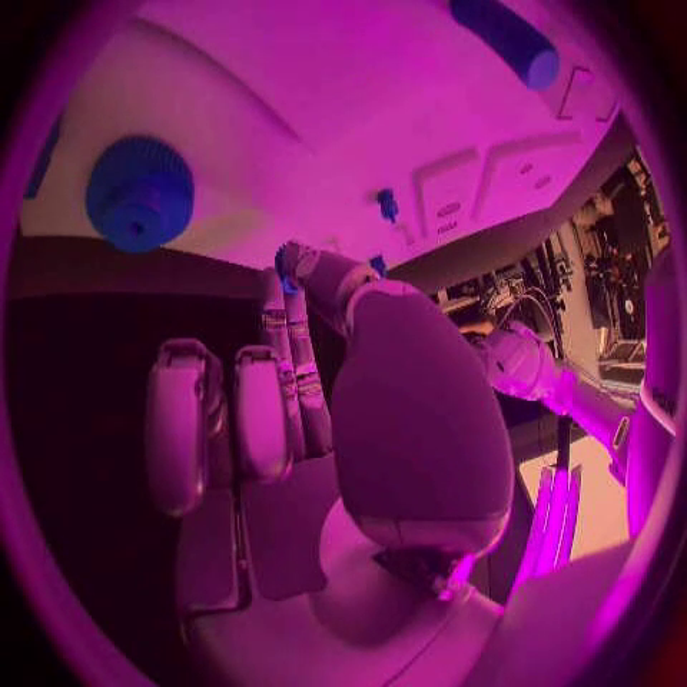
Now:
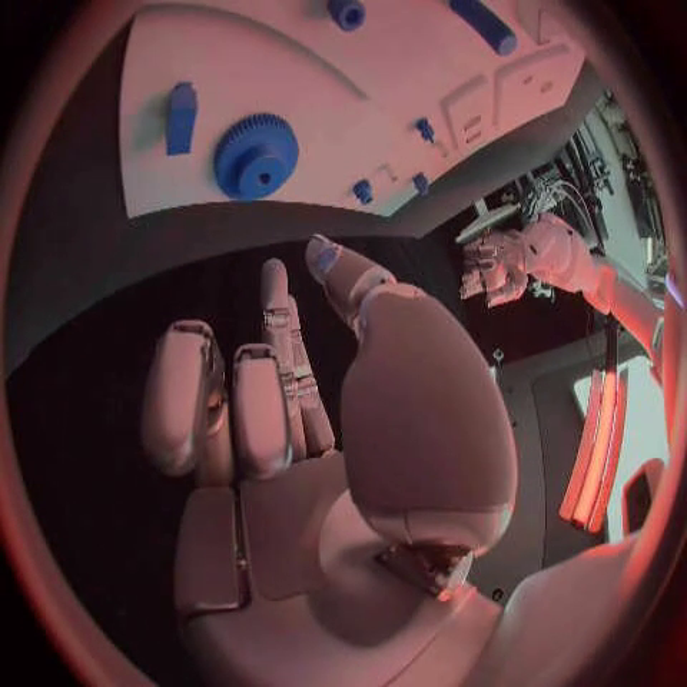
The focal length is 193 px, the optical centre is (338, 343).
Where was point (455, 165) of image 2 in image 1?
[420, 254]
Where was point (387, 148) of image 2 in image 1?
[333, 217]
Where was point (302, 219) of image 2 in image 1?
[226, 278]
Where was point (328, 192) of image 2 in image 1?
[254, 255]
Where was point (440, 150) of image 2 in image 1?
[404, 235]
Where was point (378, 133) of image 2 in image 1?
[321, 195]
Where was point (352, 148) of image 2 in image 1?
[283, 206]
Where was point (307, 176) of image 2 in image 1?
[221, 231]
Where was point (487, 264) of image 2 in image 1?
hidden
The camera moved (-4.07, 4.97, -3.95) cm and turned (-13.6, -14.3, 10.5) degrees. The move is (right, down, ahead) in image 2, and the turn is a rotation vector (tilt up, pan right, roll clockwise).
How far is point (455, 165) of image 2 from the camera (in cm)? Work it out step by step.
Same point in image 1: (420, 254)
Lens distortion: too large to triangulate
Depth by eye: about 23.8 cm
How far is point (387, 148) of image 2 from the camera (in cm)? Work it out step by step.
Same point in image 1: (333, 217)
Lens distortion: too large to triangulate
Depth by eye: about 16.4 cm
